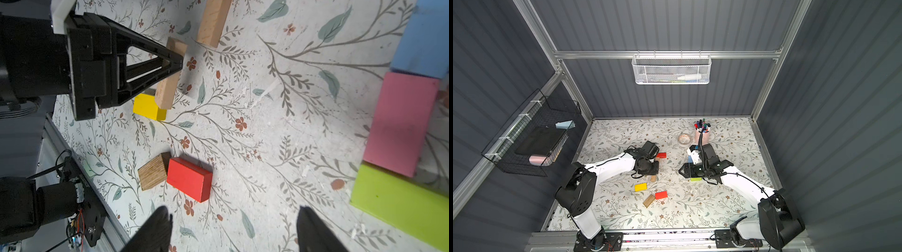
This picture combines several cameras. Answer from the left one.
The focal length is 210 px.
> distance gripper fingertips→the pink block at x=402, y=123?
roughly 123mm
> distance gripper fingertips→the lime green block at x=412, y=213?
roughly 119mm
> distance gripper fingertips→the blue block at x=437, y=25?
roughly 162mm
